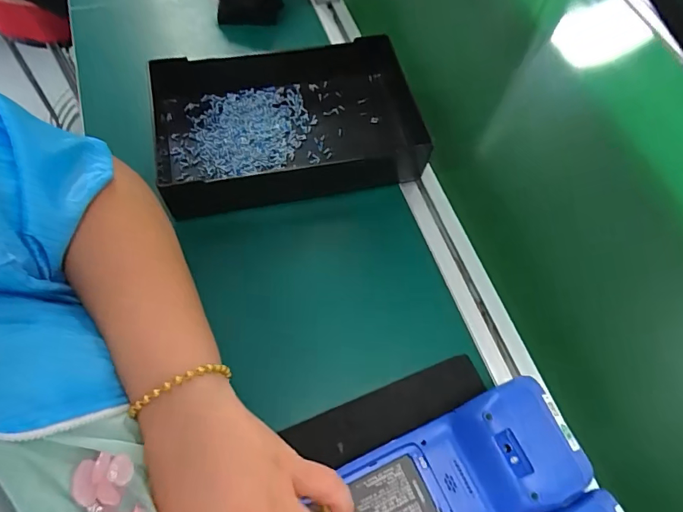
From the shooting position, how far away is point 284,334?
1.697 feet

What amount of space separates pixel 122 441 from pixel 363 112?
15.31 inches

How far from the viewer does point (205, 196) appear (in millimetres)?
419

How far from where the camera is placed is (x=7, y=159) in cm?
28.7

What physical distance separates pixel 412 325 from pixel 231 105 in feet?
1.00

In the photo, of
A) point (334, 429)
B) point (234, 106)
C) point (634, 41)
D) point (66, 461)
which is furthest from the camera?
point (634, 41)

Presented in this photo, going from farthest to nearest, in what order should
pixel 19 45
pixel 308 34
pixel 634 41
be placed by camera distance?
pixel 634 41
pixel 19 45
pixel 308 34

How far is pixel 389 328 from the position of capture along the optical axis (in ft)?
1.64

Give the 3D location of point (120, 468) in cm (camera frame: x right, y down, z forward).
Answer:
(-12.8, 12.3, 26.7)

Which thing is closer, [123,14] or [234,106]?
[234,106]

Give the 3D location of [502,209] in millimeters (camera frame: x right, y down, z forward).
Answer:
(415, -120, 1188)

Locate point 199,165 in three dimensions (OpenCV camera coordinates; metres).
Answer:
(-0.141, -0.090, 0.460)

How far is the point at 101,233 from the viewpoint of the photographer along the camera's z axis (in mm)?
320

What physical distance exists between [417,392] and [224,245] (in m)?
0.24

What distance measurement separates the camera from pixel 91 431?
261 mm

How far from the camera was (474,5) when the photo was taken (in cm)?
79.5

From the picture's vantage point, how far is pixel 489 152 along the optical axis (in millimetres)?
1090

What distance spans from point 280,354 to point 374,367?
0.11m

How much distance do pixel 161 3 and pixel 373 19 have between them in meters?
0.45

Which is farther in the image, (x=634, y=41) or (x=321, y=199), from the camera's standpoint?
(x=634, y=41)

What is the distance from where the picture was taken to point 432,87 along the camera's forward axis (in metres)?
1.05

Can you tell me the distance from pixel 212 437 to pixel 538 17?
0.92 metres
